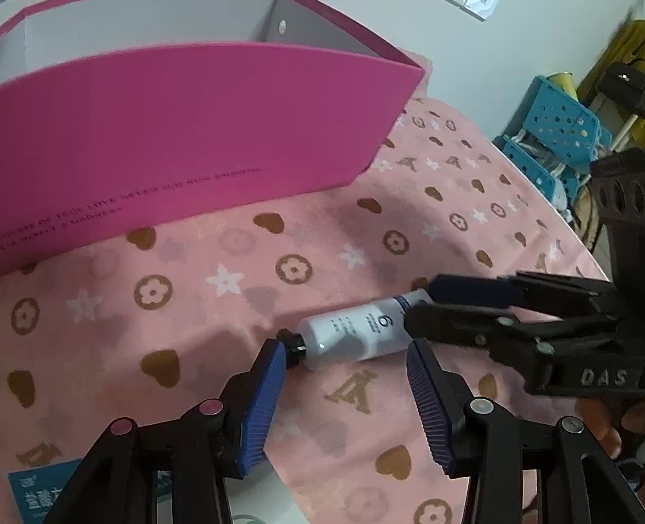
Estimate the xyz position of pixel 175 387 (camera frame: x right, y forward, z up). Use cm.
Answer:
(-6.6, 12.1, -5.4)

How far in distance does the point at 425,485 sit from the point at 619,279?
0.540 feet

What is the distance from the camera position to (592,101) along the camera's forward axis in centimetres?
72.4

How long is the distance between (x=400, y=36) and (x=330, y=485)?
0.55 meters

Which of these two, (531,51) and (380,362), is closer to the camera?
(380,362)

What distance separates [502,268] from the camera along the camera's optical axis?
0.769 feet

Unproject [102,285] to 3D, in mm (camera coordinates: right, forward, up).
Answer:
(-115, 136, -12)

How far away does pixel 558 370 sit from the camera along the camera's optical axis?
87mm

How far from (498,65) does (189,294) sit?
73.6 cm

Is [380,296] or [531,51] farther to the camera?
[531,51]

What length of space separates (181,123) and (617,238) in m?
0.23

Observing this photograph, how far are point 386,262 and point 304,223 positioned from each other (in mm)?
59

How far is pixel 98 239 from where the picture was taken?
148 millimetres

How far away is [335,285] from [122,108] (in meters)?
0.14

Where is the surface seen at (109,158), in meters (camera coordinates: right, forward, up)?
(-0.098, 0.115, 0.047)

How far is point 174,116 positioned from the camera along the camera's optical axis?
118 mm

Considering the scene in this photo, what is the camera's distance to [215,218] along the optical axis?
185 millimetres

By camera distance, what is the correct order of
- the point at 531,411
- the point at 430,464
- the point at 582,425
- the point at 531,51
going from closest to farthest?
the point at 582,425, the point at 430,464, the point at 531,411, the point at 531,51

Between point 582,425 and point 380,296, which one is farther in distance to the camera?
point 380,296

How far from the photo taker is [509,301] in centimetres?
16.7

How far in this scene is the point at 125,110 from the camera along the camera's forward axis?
102 millimetres

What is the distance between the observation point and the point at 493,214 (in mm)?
283

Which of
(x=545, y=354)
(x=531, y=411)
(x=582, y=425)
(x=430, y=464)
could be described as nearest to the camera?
(x=582, y=425)
